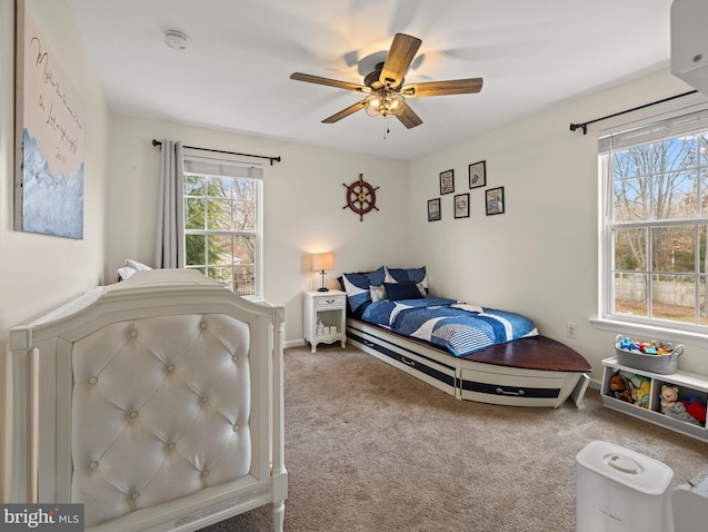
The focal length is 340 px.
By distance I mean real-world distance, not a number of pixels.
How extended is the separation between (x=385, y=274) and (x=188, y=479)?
358 centimetres

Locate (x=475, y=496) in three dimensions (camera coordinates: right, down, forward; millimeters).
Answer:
(578, 1100, 1602)

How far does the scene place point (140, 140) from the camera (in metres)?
3.35

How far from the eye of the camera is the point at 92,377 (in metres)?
0.98

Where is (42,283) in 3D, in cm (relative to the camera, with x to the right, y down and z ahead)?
(-128, 7, 138)

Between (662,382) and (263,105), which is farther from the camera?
(263,105)

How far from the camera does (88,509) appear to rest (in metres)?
0.99

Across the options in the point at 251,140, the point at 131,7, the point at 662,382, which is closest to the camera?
the point at 131,7

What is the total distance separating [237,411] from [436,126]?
11.2 feet

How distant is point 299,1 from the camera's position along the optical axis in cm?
179

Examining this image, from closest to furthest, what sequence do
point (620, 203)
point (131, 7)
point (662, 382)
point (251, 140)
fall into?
point (131, 7) → point (662, 382) → point (620, 203) → point (251, 140)

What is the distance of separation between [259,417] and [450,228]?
364 centimetres

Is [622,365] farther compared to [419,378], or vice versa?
[419,378]

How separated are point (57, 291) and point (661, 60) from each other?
12.9 feet

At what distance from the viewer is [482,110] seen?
3.20 meters

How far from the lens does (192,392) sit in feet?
3.66

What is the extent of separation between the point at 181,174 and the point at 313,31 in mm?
2132

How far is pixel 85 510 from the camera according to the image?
987mm

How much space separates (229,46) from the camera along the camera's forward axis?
7.16 ft

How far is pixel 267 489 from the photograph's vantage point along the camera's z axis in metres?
1.27

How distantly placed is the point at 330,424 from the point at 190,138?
317cm

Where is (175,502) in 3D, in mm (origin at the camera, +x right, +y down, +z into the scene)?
(-588, 776, 1103)

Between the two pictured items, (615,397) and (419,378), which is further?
(419,378)
